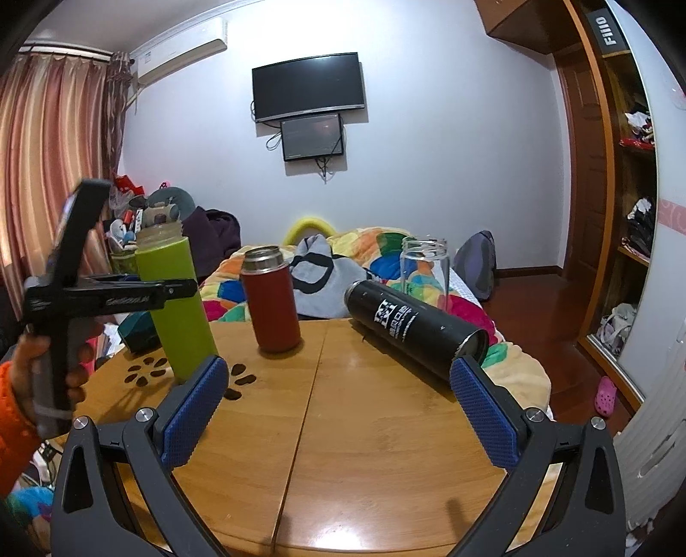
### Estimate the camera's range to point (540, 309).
142.3 centimetres

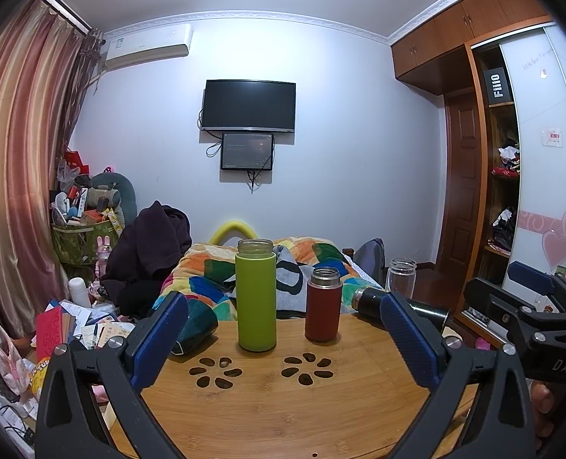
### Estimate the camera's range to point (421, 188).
212.4 centimetres

